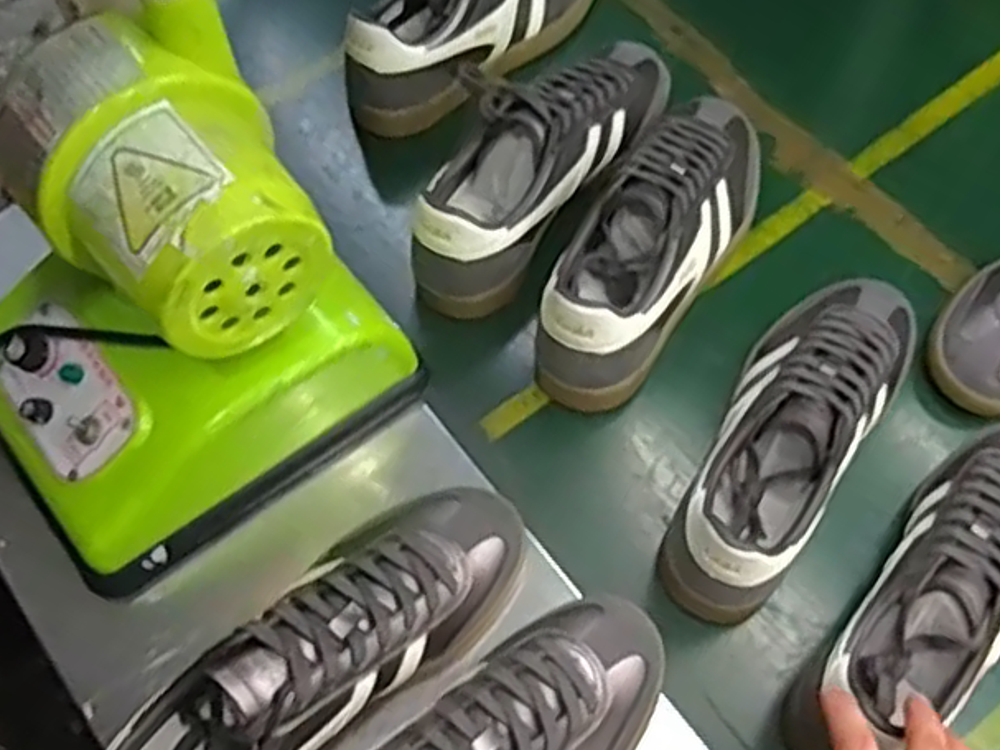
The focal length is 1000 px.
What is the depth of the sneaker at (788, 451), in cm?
64.7
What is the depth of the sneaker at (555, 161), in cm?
73.0
